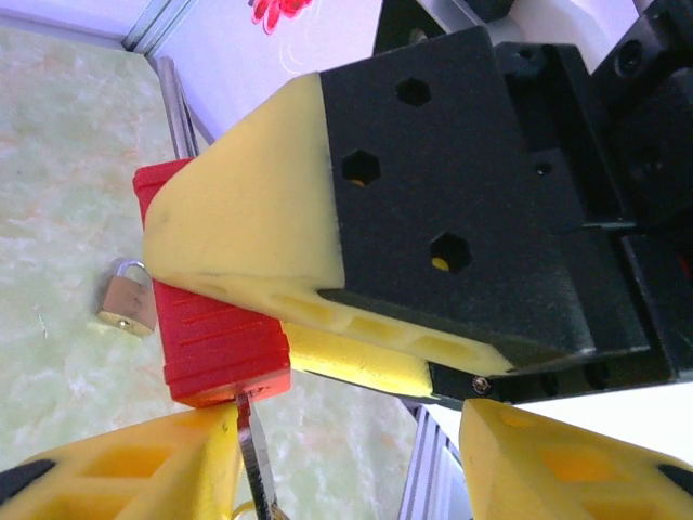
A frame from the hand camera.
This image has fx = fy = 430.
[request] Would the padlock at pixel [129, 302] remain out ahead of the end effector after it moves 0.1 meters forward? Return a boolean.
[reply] true
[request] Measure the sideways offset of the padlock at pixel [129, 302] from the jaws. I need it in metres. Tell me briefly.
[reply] Looks like 0.192 meters to the left.
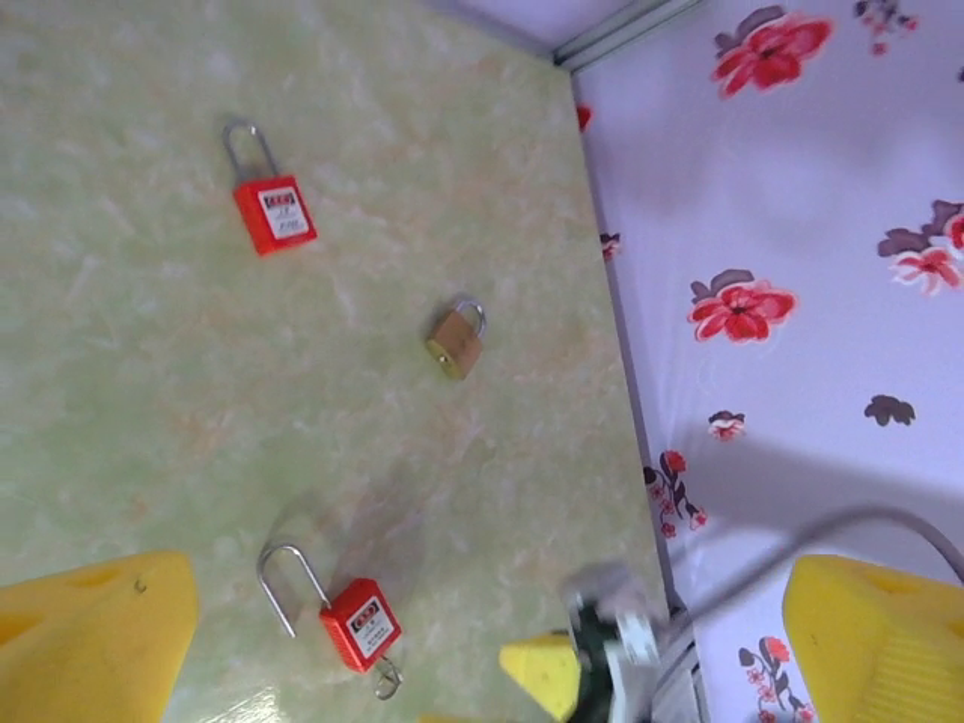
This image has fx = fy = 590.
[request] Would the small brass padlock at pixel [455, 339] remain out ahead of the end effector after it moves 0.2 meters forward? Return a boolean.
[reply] true
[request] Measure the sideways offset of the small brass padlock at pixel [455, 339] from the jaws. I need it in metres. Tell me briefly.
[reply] Looks like 0.031 meters to the left.
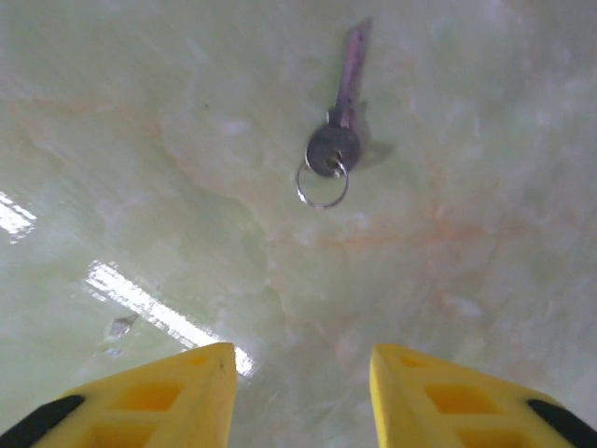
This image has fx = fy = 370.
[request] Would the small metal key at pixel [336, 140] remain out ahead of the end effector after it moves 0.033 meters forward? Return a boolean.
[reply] true
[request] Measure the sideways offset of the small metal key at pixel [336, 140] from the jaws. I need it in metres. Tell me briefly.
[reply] Looks like 0.010 meters to the right.
